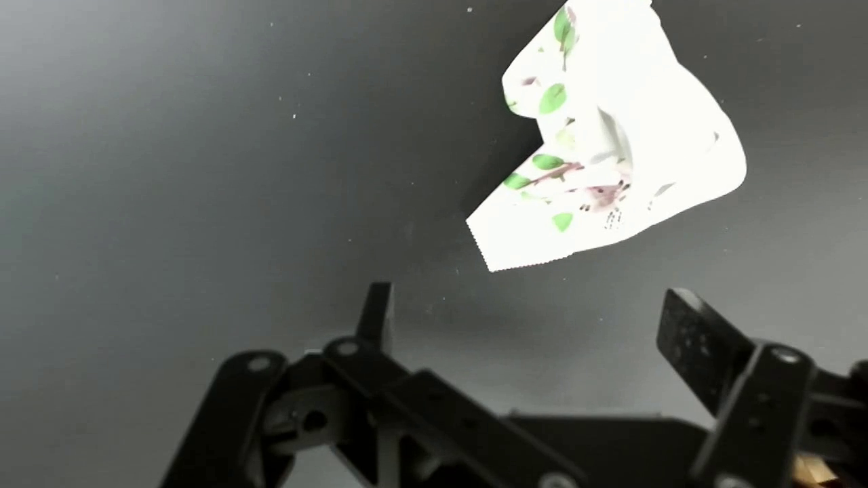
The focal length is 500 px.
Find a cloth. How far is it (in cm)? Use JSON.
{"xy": [637, 158], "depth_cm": 22.0}
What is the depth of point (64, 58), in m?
0.288
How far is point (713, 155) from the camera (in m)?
0.215
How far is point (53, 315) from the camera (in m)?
0.406
